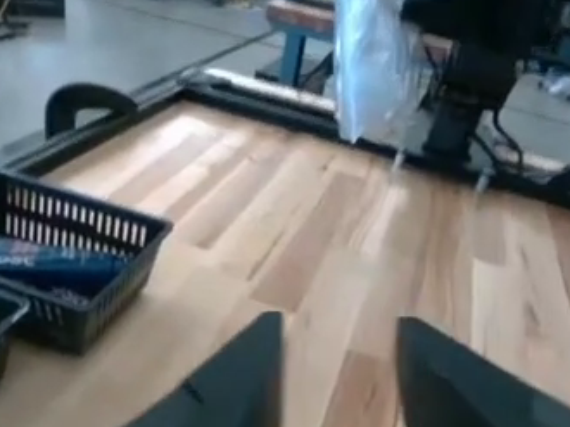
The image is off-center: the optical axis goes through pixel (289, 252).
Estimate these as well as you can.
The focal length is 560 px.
**Question:** Could you estimate how far the white plastic-wrapped packet is from the gripper's fingertips in each direction? Please give signed x, y, z in centimetres, where the axes are x right, y up, z backward.
**Answer:** (3.0, 9.9, -13.8)

